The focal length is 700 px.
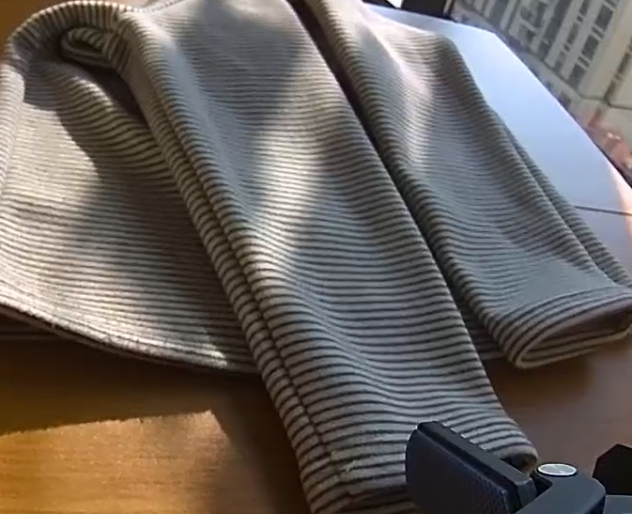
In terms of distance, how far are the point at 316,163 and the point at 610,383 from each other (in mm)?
182

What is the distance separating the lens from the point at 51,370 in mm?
232

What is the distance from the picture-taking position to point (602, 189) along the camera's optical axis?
47.4cm

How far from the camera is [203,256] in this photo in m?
0.29

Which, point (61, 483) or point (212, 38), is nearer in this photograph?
point (61, 483)

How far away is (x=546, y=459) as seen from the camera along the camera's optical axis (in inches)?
10.82

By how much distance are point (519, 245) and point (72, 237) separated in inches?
8.86

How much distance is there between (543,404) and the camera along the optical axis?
11.67 inches

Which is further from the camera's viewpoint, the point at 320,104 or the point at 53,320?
the point at 320,104

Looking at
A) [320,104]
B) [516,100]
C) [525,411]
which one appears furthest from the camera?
[516,100]

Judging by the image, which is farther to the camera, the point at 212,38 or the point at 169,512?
the point at 212,38

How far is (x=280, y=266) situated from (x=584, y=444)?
15.6 cm

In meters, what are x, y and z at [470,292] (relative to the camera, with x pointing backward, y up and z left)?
(-0.315, -0.016, -0.071)

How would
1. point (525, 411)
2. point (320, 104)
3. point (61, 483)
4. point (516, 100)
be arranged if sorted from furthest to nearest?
point (516, 100) → point (320, 104) → point (525, 411) → point (61, 483)

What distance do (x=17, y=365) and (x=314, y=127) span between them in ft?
0.65

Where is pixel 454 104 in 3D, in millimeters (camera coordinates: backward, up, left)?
(-445, 97, -92)

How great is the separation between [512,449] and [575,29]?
1.18 metres

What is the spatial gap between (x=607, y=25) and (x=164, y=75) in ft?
3.57

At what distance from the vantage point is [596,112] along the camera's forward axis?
1.22m

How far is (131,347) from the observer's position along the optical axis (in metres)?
0.24

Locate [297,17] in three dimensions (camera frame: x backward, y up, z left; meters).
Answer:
(-0.421, 0.148, 0.008)

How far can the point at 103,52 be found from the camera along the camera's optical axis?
364 mm

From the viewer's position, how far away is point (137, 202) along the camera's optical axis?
30.7 cm
